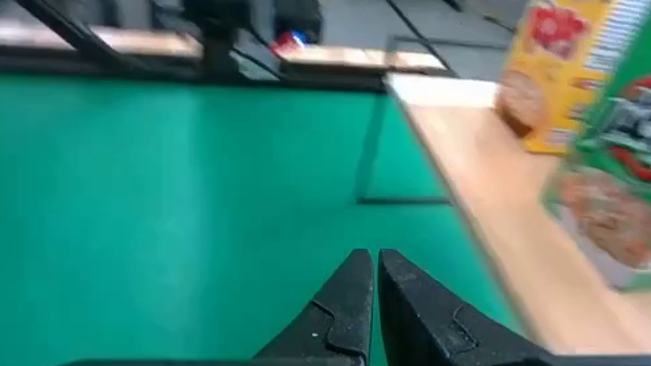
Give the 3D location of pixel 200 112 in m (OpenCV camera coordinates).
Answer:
(-0.162, -0.091, 0.576)

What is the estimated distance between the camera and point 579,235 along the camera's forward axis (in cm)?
22.8

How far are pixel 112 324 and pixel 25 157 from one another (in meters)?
0.249

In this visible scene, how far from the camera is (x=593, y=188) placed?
8.64 inches

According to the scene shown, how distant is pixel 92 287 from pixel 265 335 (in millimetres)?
141

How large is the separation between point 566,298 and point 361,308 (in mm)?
171

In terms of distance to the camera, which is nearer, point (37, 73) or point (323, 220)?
point (323, 220)

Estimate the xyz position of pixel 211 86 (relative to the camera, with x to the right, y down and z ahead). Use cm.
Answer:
(-16.3, -13.9, 63.8)

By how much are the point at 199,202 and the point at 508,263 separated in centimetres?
31.0

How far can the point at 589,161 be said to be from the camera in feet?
0.727

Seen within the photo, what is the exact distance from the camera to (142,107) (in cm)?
56.8

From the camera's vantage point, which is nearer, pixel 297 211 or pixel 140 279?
pixel 140 279

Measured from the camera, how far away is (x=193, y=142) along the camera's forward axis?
517mm

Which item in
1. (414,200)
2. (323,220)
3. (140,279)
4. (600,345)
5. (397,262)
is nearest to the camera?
(397,262)

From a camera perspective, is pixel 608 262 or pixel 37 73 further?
pixel 37 73

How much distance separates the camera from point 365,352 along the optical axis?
0.204 ft

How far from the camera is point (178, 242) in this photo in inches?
15.31

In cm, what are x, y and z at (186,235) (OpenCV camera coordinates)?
(-12.6, 4.8, 39.7)

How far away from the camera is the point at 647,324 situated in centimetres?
19.1

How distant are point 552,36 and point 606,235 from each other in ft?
0.460

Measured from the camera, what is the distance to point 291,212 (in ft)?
1.441

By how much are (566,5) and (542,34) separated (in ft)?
0.079

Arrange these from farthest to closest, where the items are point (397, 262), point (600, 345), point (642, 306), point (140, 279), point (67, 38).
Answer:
1. point (67, 38)
2. point (140, 279)
3. point (642, 306)
4. point (600, 345)
5. point (397, 262)
